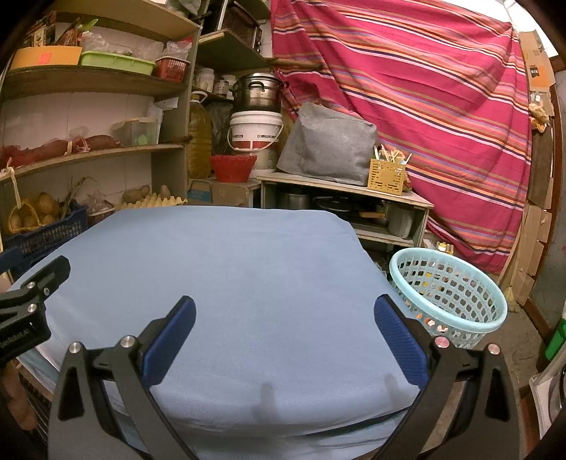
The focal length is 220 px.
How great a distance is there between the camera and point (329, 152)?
3.032 ft

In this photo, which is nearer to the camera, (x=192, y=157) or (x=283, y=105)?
(x=192, y=157)

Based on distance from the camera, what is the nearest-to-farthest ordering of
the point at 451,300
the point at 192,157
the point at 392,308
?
the point at 392,308 → the point at 451,300 → the point at 192,157

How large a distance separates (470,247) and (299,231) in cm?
129.6

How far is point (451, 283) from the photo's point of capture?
37.8 cm

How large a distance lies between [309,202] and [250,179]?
319 mm

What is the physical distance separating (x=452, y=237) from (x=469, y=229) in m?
0.137

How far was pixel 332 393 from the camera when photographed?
5.83 inches

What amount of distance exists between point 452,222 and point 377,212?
0.557 metres

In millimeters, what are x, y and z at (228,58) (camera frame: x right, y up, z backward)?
(-334, 1047, -971)

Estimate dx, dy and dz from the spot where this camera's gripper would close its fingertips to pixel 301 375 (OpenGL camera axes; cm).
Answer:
(1.5, -9.5, -3.8)

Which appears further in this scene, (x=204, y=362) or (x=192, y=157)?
(x=192, y=157)

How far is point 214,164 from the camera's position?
0.952m

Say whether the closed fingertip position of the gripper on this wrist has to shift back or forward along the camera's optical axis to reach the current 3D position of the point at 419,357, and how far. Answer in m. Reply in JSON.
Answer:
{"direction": "back", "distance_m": 0.069}

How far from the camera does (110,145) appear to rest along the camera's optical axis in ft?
1.847

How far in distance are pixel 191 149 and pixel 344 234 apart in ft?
2.949

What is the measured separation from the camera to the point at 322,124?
0.911m

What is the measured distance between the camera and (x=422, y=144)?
0.958 meters

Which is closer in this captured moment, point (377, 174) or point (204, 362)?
point (204, 362)

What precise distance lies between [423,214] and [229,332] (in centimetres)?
87.7

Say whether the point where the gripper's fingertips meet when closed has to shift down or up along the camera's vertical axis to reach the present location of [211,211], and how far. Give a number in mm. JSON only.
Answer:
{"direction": "up", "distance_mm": 97}

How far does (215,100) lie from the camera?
3.666 ft

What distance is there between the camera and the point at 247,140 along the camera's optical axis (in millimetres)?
1089

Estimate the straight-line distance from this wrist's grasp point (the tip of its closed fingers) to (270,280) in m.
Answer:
0.193

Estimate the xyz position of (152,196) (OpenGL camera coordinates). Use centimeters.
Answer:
(-67.3, 18.0, -95.6)

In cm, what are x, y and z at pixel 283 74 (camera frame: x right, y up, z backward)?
(-0.3, 103.2, -115.7)

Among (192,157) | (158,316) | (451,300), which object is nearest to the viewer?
(158,316)
